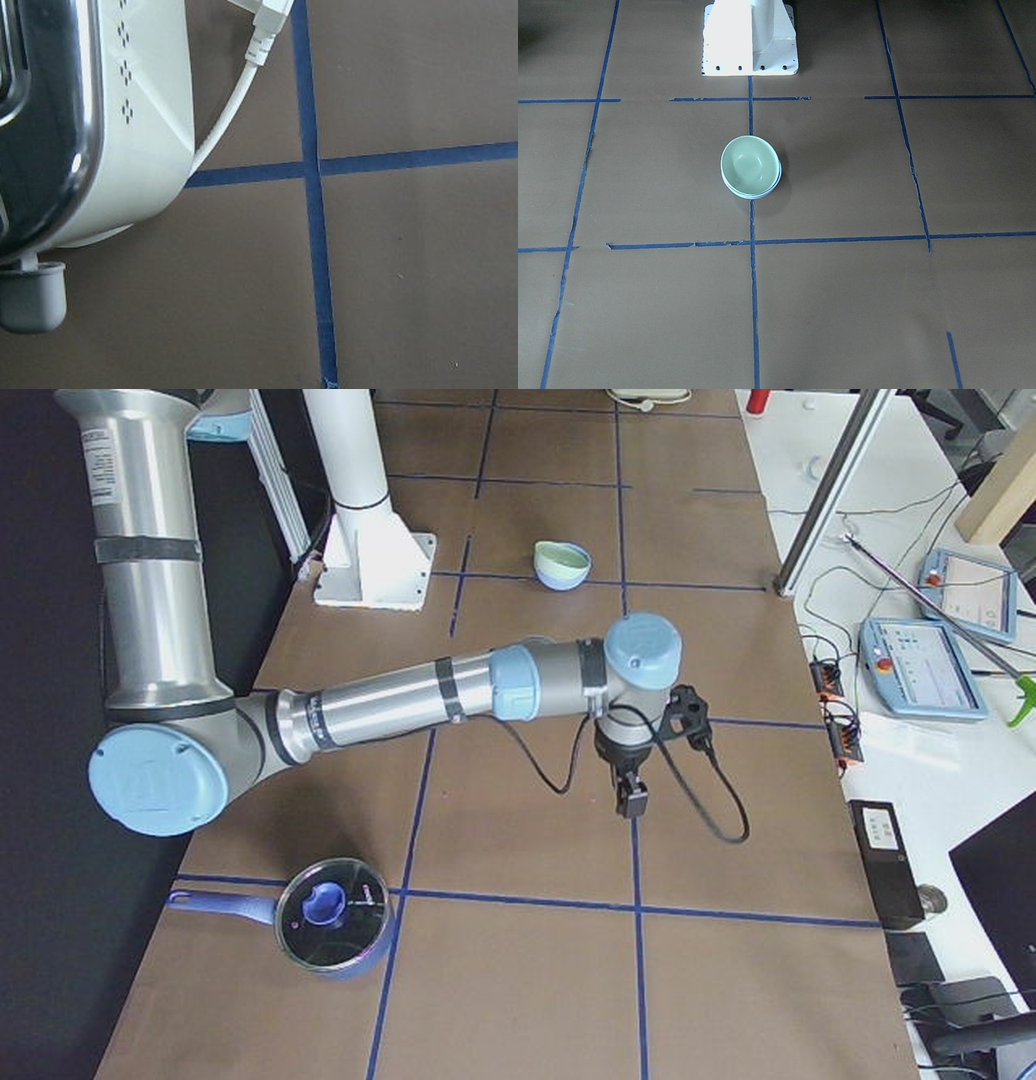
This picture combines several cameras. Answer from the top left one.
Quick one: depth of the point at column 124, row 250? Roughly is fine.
36 cm
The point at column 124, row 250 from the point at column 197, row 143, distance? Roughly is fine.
8 cm
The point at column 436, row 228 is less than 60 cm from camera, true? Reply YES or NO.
YES
